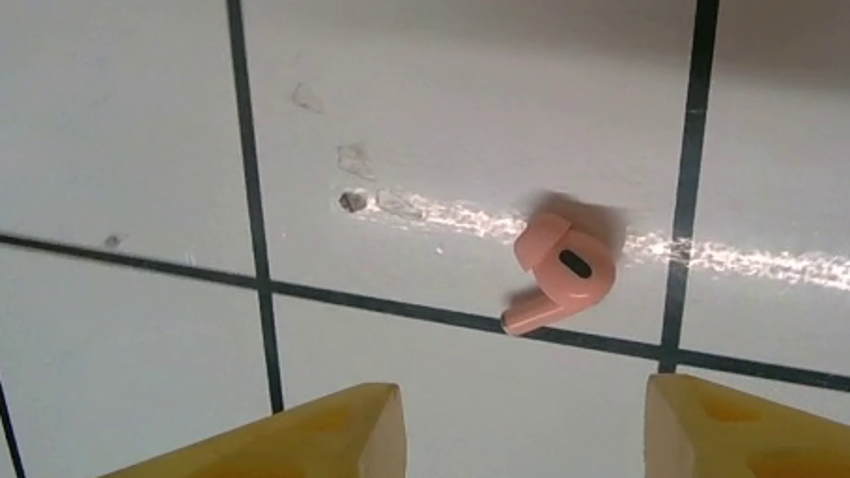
Which side should I shove the pink earbud at x=570, y=262 from, left or right, so it slides out of the frame across the closer side edge? -> left
If a plate must go to the right of both the tile at x=71, y=45 and the pink earbud at x=570, y=262 in the image, which one must it go beside, the tile at x=71, y=45 or the pink earbud at x=570, y=262? -> the pink earbud
Turning the photo 90 degrees so its left edge becomes the bottom, would the tile at x=71, y=45 be below or above the gripper? -> below
